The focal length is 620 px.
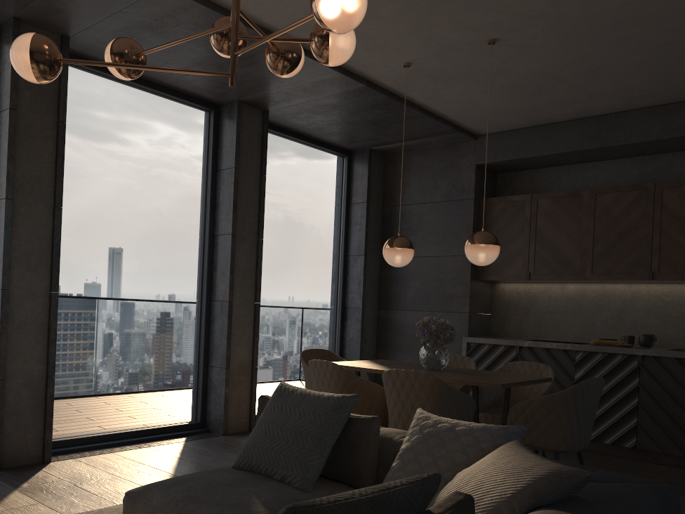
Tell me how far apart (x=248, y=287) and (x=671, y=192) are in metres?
3.83

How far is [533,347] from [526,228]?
1.22 metres

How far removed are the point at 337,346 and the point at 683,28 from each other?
4438mm

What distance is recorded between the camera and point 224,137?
18.9 feet

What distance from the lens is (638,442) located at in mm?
5191

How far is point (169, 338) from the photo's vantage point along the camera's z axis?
538cm

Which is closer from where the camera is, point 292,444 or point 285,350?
point 292,444

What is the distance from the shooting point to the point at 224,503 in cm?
239

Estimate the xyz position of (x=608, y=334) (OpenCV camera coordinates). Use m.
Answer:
(2.59, 0.75, 6.00)

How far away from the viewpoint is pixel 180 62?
16.1ft

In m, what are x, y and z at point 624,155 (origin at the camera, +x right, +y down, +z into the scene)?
(2.67, -0.95, 6.01)

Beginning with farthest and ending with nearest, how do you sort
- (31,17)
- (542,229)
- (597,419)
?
1. (542,229)
2. (597,419)
3. (31,17)

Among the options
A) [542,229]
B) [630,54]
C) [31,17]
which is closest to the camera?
[31,17]

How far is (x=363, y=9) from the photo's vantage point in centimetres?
212

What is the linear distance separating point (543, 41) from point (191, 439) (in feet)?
13.5

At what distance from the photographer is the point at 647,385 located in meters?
5.21

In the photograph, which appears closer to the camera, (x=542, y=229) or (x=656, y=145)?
(x=656, y=145)

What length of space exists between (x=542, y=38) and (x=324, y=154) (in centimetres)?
309

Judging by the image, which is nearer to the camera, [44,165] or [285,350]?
[44,165]

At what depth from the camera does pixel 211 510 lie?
2340mm

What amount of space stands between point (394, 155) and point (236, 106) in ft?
7.37

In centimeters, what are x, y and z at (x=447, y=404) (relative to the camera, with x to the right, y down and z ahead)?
(61, 85, 352)

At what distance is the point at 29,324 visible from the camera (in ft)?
13.8
